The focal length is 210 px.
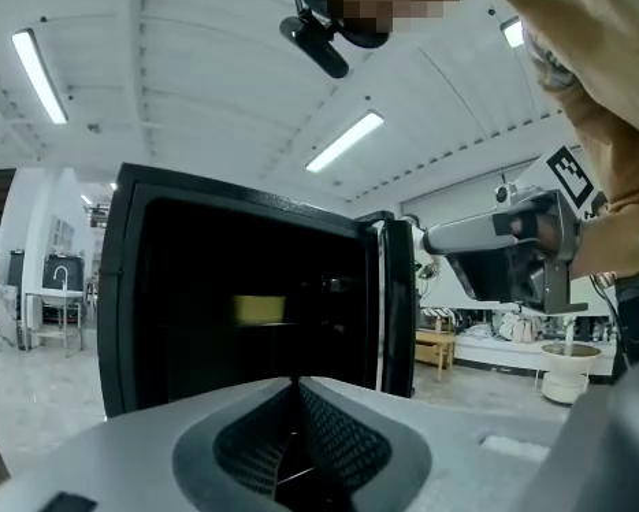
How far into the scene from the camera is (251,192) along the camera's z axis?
0.237 m

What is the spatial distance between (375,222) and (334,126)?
7.930 ft

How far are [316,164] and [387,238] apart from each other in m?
2.399

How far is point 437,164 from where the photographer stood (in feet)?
9.377

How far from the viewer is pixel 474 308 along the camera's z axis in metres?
2.544

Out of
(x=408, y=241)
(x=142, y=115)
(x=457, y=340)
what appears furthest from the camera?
(x=457, y=340)

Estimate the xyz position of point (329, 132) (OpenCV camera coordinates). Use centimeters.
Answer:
(13.7, -151.9, 235.7)

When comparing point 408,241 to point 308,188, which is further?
point 308,188

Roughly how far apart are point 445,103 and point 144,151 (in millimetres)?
3601

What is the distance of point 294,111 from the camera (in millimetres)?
2037

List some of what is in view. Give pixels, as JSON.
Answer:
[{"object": "fridge", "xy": [230, 319]}]

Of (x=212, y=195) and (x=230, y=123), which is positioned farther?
(x=230, y=123)

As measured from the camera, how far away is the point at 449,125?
82.87 inches

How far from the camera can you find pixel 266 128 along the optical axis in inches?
88.63

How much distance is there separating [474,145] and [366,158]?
5.091ft

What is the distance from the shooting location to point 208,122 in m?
2.022

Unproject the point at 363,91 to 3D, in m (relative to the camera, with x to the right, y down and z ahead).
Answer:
(0.458, -1.630, 1.761)

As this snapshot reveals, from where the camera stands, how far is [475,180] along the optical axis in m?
2.560
